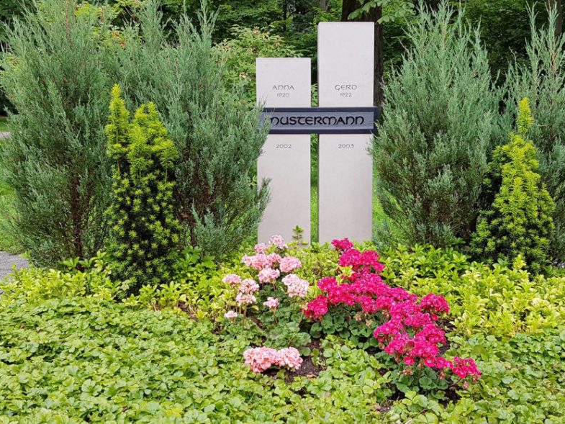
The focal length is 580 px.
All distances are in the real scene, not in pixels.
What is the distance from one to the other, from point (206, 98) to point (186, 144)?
0.43 m

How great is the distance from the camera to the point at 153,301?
4.31 m

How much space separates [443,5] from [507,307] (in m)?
2.79

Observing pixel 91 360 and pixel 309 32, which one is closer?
pixel 91 360

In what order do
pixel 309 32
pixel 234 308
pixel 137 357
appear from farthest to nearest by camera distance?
pixel 309 32
pixel 234 308
pixel 137 357

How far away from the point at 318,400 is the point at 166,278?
1960 millimetres

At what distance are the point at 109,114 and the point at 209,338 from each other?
88.6 inches

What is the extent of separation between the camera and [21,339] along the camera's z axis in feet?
11.8

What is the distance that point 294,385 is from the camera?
3.13 m

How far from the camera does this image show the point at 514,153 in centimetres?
450

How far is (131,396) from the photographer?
9.75ft

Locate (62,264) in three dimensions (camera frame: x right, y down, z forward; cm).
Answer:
(-183, 44, 498)

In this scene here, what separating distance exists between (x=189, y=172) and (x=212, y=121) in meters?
0.46

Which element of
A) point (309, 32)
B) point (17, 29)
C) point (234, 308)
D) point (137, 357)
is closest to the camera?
point (137, 357)

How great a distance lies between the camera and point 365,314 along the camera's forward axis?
147 inches

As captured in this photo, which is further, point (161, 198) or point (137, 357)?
point (161, 198)

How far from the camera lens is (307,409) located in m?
2.87

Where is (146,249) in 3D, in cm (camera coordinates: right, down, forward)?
(-103, 28, 451)

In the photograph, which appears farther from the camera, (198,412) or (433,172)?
(433,172)

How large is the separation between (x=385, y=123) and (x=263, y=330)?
2235mm

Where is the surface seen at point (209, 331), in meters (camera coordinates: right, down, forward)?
(-0.47, 0.77, 3.78)

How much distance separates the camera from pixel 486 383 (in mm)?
3071

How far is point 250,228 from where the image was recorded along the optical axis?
5.01m
